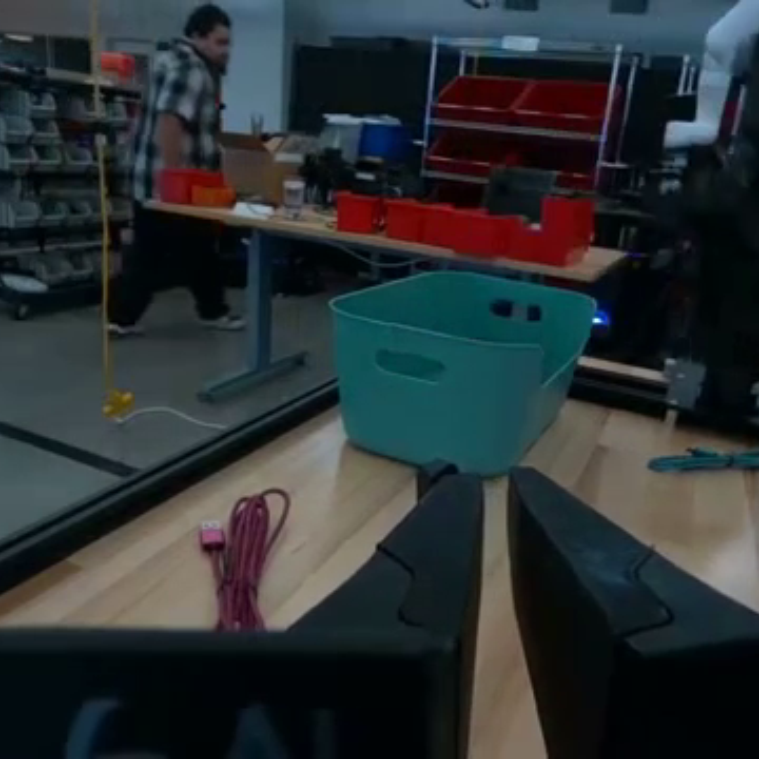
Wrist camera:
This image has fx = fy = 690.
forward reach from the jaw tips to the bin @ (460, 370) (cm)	38.6
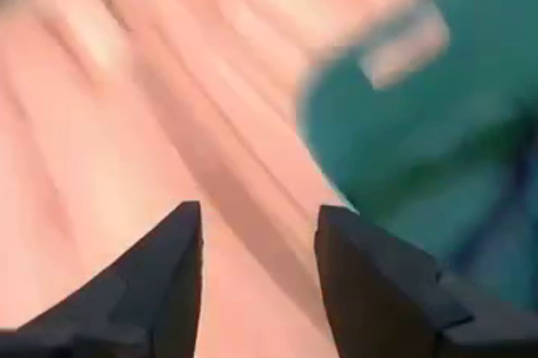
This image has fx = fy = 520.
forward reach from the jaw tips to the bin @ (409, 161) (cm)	23.6
